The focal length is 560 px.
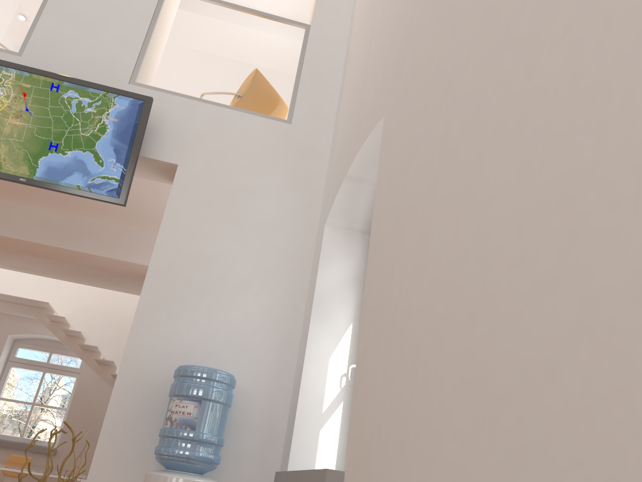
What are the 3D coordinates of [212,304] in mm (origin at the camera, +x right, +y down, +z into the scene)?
(-746, 436, 3813)

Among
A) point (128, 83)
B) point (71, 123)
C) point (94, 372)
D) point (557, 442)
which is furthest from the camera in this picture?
point (94, 372)

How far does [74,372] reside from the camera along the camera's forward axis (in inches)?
381

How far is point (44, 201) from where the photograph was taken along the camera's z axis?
6089 mm

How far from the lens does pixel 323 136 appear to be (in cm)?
455

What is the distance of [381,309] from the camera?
6.64 feet

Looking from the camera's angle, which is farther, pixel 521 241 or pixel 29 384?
pixel 29 384

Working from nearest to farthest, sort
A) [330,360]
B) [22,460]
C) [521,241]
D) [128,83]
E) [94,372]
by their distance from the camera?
[521,241] → [330,360] → [128,83] → [22,460] → [94,372]

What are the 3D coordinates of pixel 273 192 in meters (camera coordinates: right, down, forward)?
(-0.37, -0.37, 4.25)

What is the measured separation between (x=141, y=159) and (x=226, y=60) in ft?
3.80

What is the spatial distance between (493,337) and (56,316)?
870 cm

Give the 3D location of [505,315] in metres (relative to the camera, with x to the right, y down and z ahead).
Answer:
(0.37, 0.15, 1.13)

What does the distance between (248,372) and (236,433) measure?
15.3 inches

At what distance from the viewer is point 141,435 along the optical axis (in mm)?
3408

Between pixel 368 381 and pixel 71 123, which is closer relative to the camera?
pixel 368 381

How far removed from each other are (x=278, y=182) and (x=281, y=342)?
1.24 meters

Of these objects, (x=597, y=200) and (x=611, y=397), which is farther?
(x=597, y=200)

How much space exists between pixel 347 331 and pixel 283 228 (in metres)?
0.97

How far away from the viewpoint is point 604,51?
985 millimetres

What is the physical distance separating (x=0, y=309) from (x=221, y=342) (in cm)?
680

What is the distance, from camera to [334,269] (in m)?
3.78

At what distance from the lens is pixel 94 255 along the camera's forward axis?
20.5 feet

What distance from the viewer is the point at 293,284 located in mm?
3999
